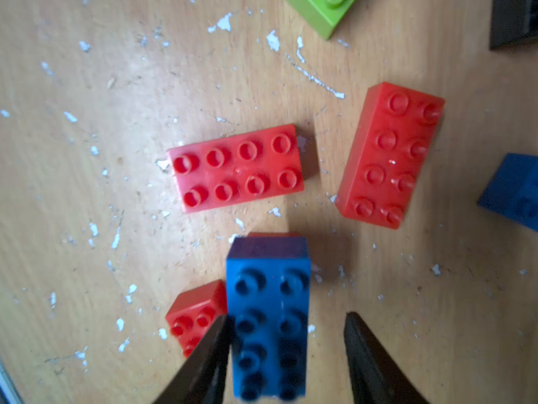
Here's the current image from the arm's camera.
Edge to edge, how wide is the smooth red eight-stud brick seen at (237, 167)? Report lengths in m.

0.031

Estimate the physical length of the smooth red eight-stud brick seen at (237, 167) from the picture. Report lengths in m.

0.062

How far are the smooth red eight-stud brick seen at (237, 167) and the scuffed wooden tabletop seen at (52, 149) from each other? Report lengths in m.

0.109

Which is further off, the smooth red eight-stud brick seen at (237, 167) or the glossy blue oblong plastic brick seen at (268, 286)?

smooth red eight-stud brick

